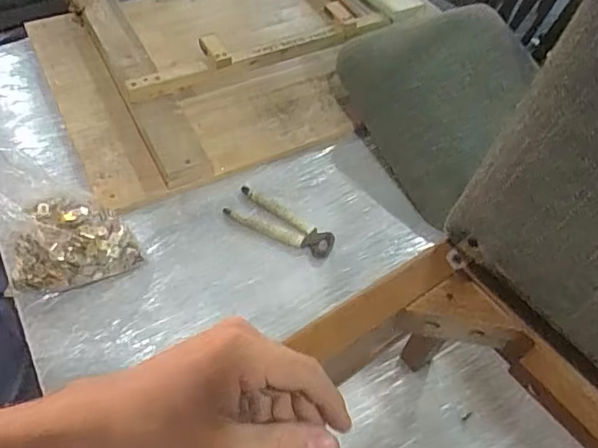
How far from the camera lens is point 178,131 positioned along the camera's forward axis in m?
0.939

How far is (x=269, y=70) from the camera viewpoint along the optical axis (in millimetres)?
1072

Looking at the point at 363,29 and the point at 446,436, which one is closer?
the point at 446,436

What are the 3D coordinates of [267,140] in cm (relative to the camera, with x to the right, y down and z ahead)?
(-6.1, -16.3, 100.3)

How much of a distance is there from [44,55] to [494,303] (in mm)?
1087

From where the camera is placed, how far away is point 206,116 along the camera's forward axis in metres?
1.055

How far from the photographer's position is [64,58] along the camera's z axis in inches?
42.93

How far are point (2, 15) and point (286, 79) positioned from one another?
4.670ft

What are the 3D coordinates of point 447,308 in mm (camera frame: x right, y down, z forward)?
(109, 63, 386)

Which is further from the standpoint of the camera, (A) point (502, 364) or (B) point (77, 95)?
(B) point (77, 95)

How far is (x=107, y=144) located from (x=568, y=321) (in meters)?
0.851

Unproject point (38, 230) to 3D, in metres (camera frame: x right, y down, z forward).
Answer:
(-0.390, 0.010, 0.762)

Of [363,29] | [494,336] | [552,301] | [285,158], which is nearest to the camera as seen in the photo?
[552,301]

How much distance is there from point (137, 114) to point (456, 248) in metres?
0.742

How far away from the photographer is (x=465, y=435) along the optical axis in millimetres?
720

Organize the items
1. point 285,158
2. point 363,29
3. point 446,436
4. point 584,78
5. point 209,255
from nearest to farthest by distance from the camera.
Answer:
1. point 584,78
2. point 446,436
3. point 209,255
4. point 285,158
5. point 363,29

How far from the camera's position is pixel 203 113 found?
1.054 meters

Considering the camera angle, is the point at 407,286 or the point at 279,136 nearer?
the point at 407,286

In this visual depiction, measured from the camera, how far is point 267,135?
100.8cm

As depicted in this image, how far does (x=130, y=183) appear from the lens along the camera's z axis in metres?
0.920

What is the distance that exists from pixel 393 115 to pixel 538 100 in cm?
70.8

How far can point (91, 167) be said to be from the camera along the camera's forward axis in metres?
0.944

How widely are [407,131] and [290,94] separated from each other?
0.267 metres
